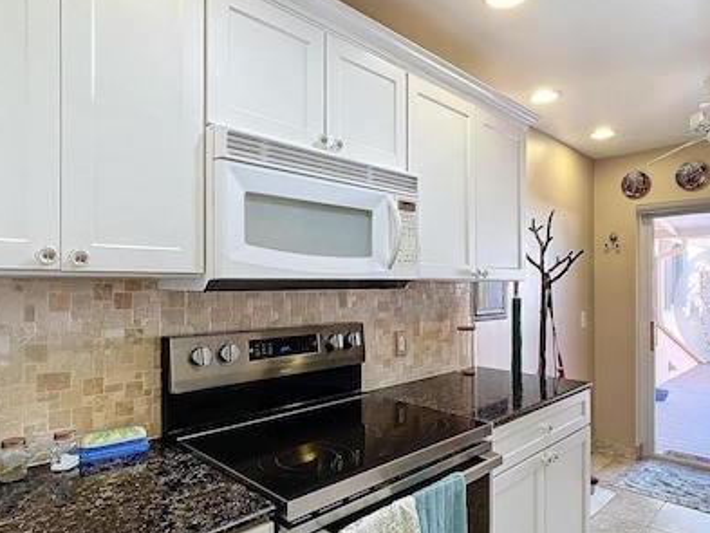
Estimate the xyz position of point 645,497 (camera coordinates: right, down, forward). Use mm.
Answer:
(2010, 1593, 3093)

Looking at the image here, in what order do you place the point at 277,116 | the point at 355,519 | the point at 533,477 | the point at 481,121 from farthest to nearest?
the point at 481,121 > the point at 533,477 > the point at 277,116 > the point at 355,519

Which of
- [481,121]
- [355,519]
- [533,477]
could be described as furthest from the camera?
[481,121]

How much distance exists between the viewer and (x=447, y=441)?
58.9 inches

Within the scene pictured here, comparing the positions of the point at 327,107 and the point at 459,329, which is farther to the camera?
the point at 459,329

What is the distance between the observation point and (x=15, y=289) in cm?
138

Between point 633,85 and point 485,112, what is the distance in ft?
3.34

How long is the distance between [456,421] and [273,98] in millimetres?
1266

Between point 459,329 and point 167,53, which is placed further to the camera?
point 459,329

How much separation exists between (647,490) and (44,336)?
12.2 ft

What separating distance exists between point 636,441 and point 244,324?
3632 mm

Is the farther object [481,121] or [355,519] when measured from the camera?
[481,121]

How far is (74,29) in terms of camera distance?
1193 millimetres

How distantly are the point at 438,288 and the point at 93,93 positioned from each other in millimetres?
1854

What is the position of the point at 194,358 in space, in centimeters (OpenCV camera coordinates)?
(-52, 31, 163)

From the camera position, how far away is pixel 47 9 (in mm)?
1159

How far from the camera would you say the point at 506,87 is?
107 inches

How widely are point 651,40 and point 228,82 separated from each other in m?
1.93

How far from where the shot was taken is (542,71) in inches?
97.5

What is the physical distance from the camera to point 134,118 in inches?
50.2

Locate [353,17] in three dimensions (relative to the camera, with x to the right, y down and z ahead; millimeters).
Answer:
(4, -862, 1690)

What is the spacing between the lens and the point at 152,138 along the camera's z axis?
130 centimetres

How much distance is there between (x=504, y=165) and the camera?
7.93ft
